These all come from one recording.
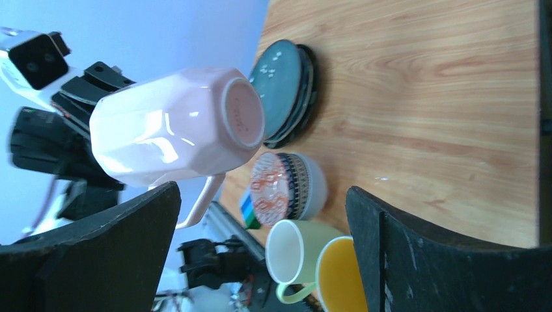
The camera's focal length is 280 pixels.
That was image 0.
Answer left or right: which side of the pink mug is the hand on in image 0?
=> Right
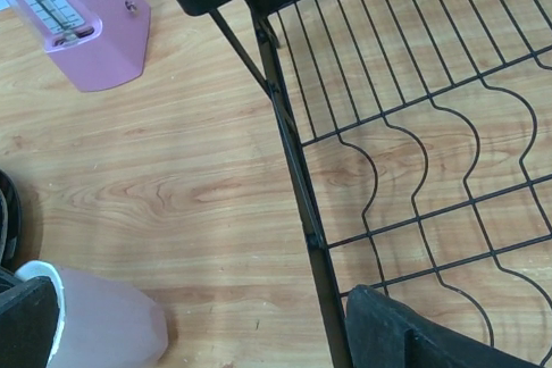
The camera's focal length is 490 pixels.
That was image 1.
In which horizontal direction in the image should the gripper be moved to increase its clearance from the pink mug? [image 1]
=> Right
